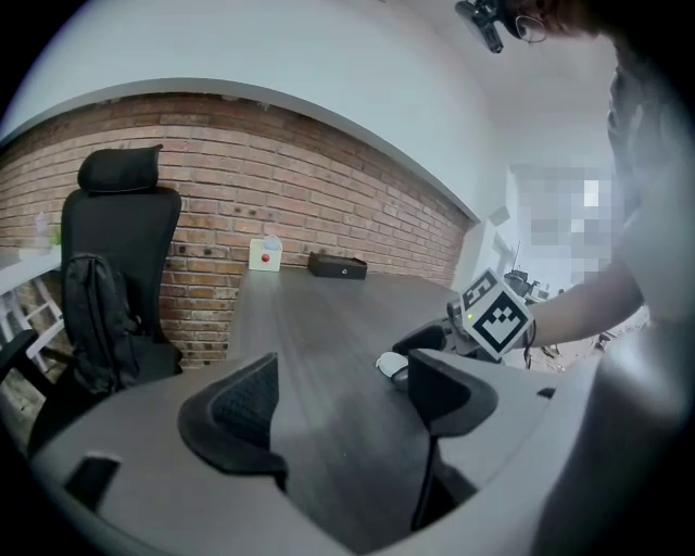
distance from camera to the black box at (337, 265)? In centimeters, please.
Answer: approximately 67.9 cm
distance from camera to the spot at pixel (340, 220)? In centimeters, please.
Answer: approximately 79.3 cm
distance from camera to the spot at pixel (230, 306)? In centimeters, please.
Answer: approximately 64.3 cm
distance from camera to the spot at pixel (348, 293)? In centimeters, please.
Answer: approximately 53.9 cm
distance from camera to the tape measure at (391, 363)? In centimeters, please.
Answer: approximately 23.7 cm
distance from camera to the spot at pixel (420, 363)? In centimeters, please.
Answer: approximately 7.3 cm
